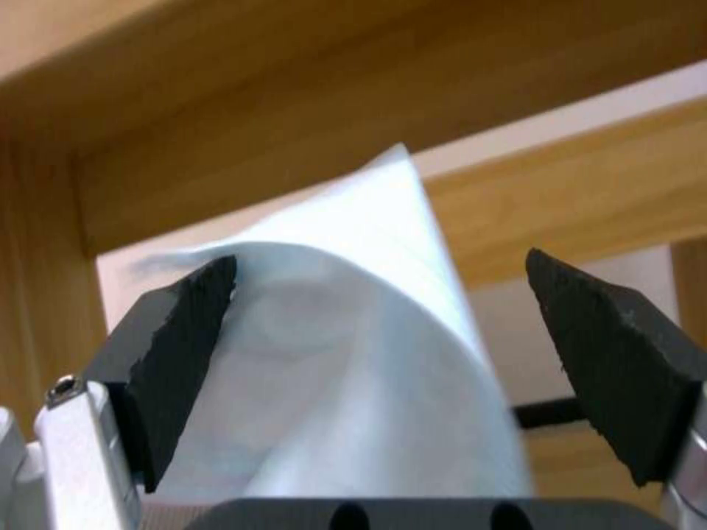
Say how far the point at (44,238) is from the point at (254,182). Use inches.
About 18.5 in.

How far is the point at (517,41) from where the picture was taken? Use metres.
About 0.656 m.

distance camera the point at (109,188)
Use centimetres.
About 84.1 cm.

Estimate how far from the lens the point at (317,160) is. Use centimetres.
About 74.9 cm.

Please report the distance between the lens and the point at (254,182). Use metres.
About 0.777 m.

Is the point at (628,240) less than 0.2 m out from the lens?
No.

